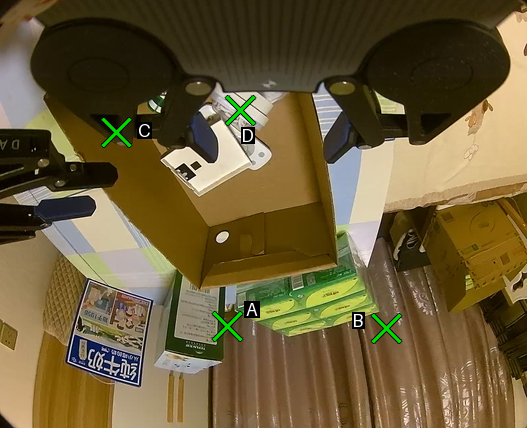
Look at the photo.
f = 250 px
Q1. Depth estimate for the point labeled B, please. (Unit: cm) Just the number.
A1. 125.9

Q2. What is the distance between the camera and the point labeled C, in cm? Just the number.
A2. 7.8

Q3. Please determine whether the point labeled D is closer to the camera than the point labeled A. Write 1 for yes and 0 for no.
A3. 1

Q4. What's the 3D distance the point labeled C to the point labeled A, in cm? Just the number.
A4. 160.6

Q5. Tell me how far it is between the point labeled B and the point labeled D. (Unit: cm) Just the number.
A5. 149.2

